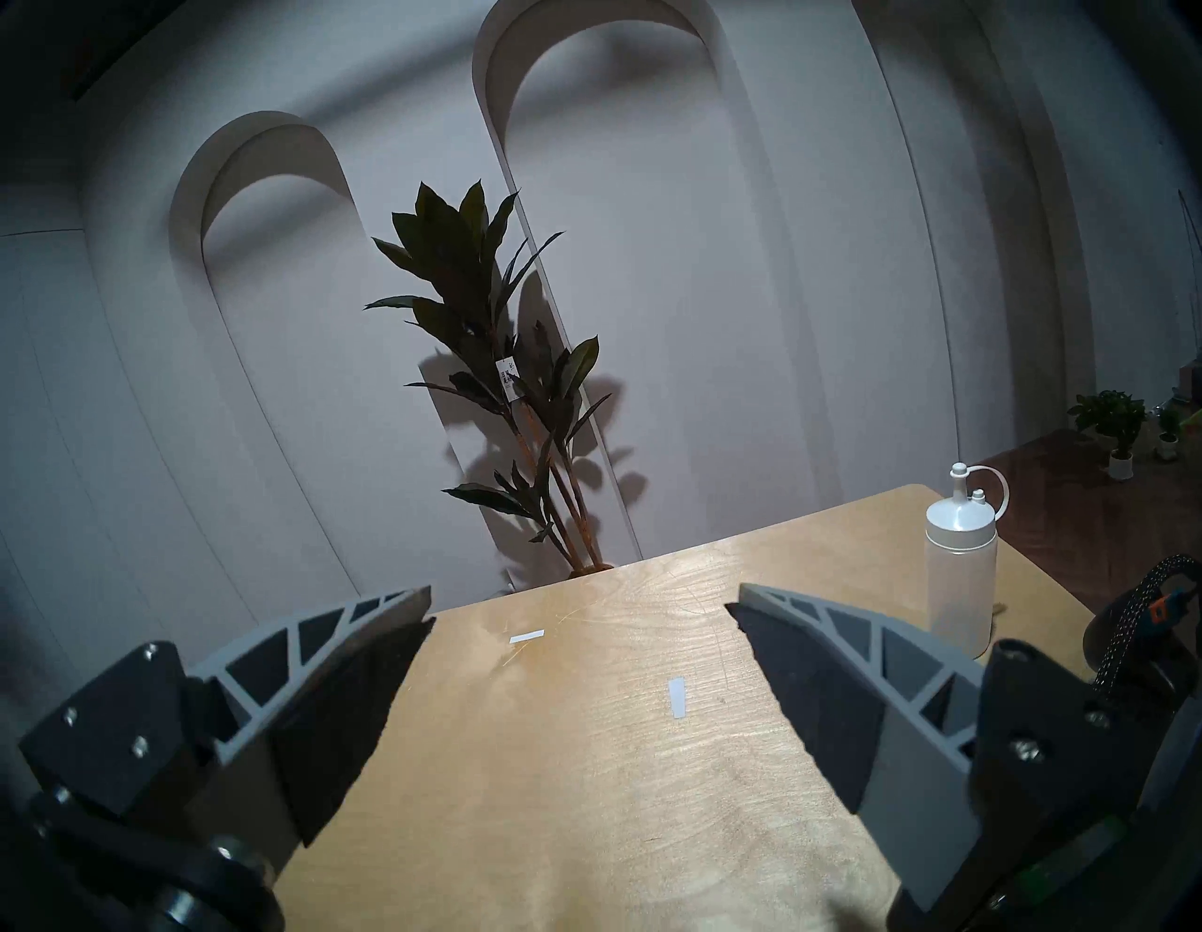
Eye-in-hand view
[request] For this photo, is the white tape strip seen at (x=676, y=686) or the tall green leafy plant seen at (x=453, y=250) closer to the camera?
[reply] It's the white tape strip.
